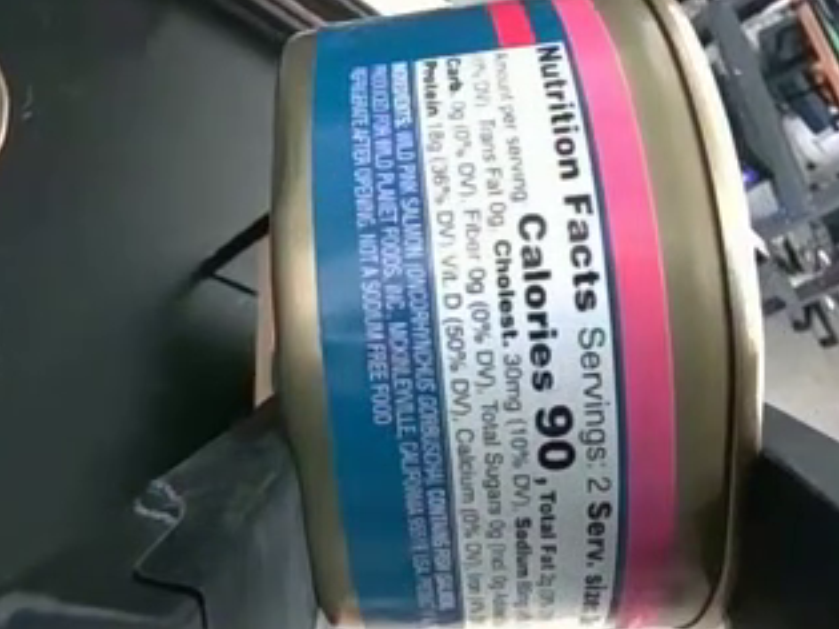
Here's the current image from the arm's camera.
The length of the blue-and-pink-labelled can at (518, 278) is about 0.067 m.
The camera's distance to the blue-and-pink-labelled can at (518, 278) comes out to 0.080 m.
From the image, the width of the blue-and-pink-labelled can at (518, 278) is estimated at 0.045 m.
